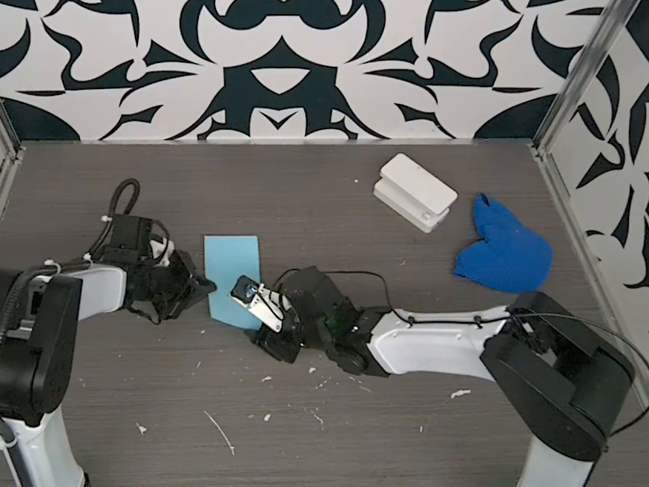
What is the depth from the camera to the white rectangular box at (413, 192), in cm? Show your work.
Edges: (378, 169), (448, 215)
True span: about 15.7 cm
Apparent span = sqrt((448 - 378)^2 + (215 - 169)^2) = 84 px
Focal length: about 560 px
Depth = focal length * true span / apparent span = 560 * 15.7 / 84 = 104.7 cm
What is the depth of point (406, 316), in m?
0.660
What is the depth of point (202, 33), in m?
1.082
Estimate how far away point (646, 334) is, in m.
0.963
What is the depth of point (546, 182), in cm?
122.5
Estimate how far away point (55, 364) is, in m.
0.528
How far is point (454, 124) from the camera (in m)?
1.259
